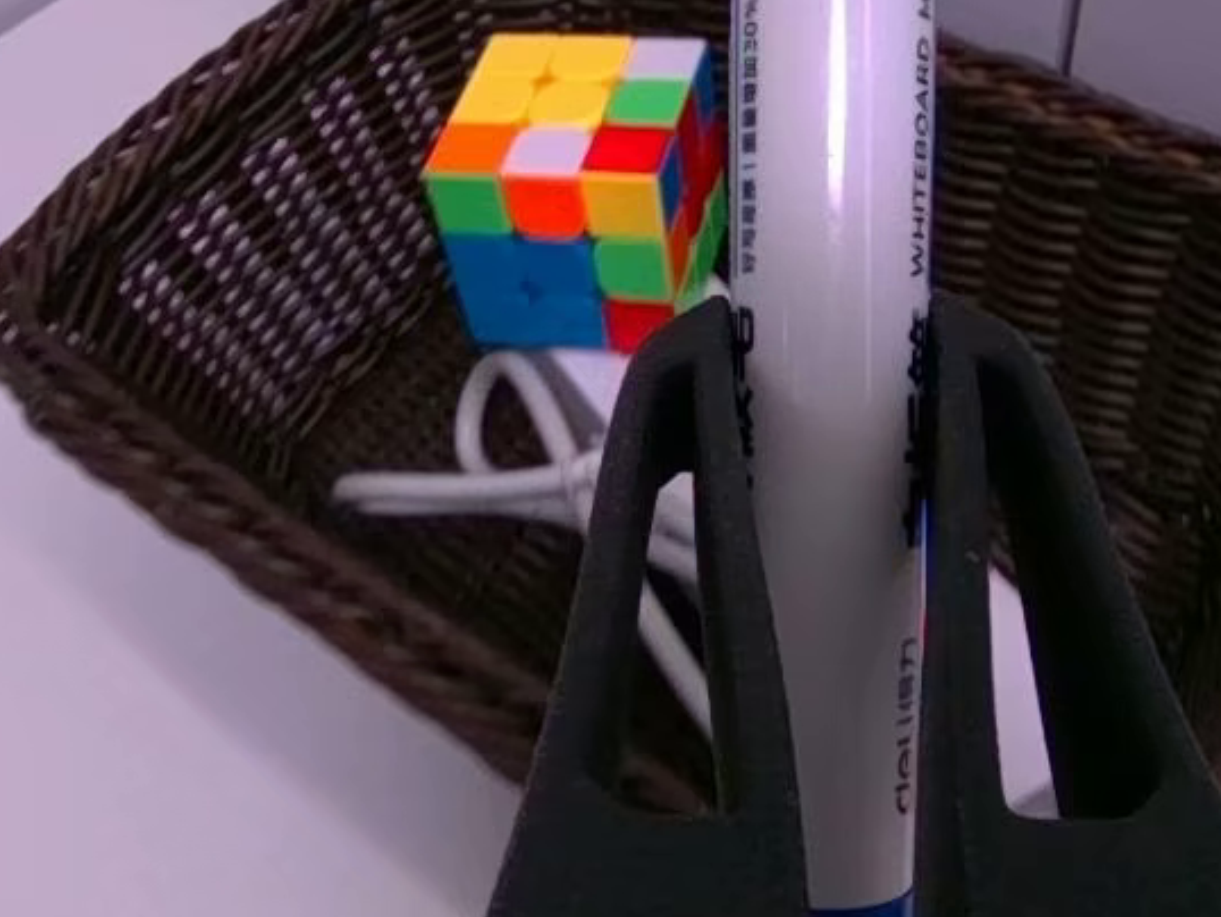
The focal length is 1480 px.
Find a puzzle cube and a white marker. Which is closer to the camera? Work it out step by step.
Puzzle cube: at (577, 187), depth: about 32.7 cm
White marker: at (834, 228), depth: about 11.6 cm
Depths: 11.6 < 32.7
Closer to the camera: white marker
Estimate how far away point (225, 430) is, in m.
0.38
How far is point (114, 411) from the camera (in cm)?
30.7
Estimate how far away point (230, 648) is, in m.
0.39
